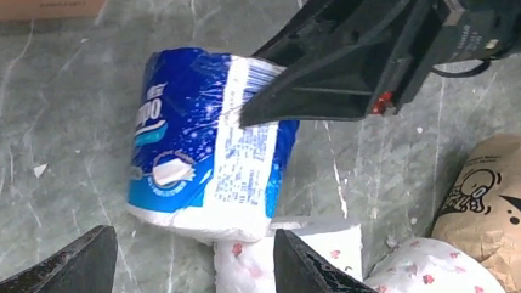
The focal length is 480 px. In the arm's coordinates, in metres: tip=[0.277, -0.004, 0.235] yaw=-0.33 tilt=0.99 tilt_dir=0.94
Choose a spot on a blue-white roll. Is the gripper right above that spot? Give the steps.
Blue-white roll: at (207, 173)
Where the gripper would land: (94, 220)
Error right in the image ≈ 0.049 m
Error up in the image ≈ 0.030 m
Image right, in the arm's axes = (cos(yaw), sin(yaw)) = (cos(-0.33), sin(-0.33)) = (0.946, -0.324)
Image up, in the arm's axes = (-sin(yaw), cos(yaw)) = (0.324, 0.946)
Move = error right × image right + error up × image up = 0.049 × (0.946, -0.324) + 0.030 × (0.324, 0.946) = (0.056, 0.013) m
New position = tip + move = (0.277, -0.004) + (0.056, 0.013) = (0.333, 0.009) m
Length of the move = √(0.056² + 0.013²) = 0.057 m
Lined up (within 0.02 m)? 0.057 ≥ 0.02, so no
